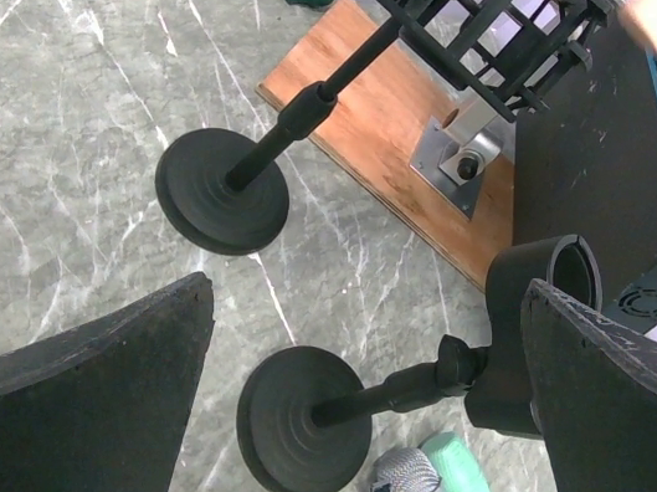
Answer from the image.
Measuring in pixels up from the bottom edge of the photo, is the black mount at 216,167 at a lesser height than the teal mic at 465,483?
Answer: no
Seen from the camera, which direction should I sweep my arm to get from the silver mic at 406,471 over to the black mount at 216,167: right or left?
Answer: left
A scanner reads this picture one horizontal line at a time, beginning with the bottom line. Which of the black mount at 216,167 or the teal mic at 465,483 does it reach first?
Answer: the teal mic
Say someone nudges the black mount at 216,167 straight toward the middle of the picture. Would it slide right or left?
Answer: right
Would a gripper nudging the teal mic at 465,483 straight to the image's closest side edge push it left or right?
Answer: right
